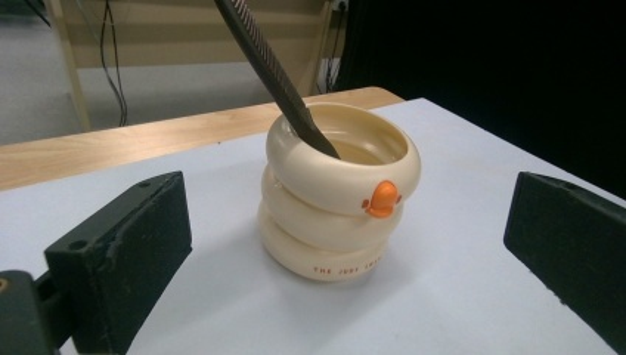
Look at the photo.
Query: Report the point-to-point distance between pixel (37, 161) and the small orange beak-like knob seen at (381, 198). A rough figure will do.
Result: 323 millimetres
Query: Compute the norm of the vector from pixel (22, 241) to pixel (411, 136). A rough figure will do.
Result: 420 millimetres
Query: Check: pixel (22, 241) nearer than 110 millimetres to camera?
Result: No
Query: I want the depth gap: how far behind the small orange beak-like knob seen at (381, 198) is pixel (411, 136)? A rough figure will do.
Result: 272 millimetres
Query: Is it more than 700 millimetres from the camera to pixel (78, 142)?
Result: No
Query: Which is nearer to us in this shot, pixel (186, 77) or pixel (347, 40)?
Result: Pixel (347, 40)
